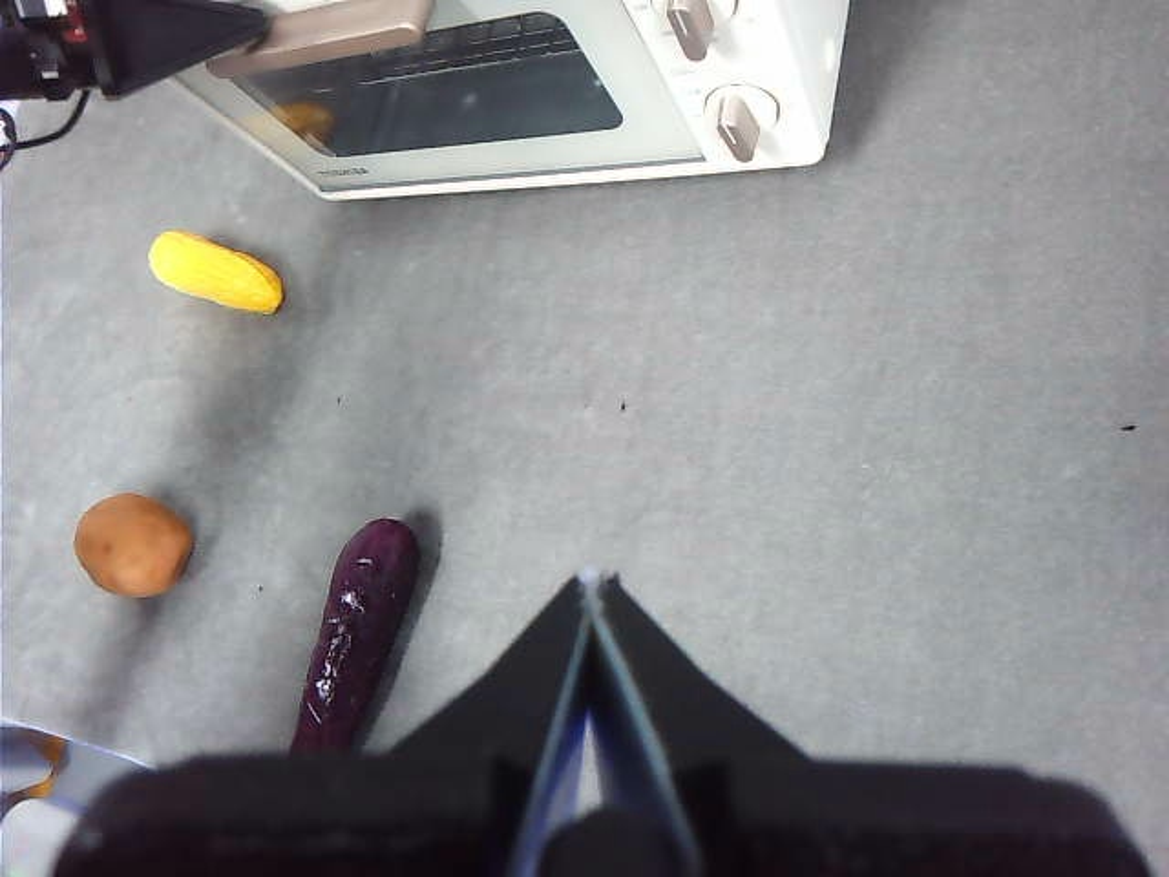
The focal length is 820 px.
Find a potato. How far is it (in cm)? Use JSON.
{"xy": [132, 545], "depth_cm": 54.1}
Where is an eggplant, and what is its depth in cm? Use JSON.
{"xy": [351, 629], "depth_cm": 46.5}
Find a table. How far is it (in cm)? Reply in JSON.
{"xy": [877, 402], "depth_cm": 42.0}
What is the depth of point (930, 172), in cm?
44.4
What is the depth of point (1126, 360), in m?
0.379
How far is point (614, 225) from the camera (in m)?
0.519
